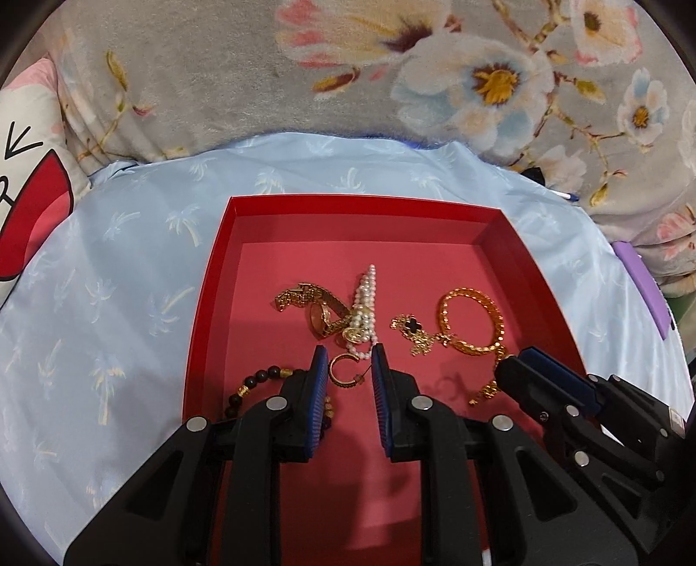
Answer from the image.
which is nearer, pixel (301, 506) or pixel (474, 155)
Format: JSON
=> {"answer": "pixel (301, 506)"}
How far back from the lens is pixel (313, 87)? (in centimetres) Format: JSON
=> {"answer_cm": 25.2}
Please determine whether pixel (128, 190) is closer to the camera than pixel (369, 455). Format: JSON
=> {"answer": false}
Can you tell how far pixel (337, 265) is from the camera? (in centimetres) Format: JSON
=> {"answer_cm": 21.4}
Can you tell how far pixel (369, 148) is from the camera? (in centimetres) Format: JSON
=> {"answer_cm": 30.3}
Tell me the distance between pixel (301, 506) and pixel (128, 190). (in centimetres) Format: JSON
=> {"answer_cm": 36.1}
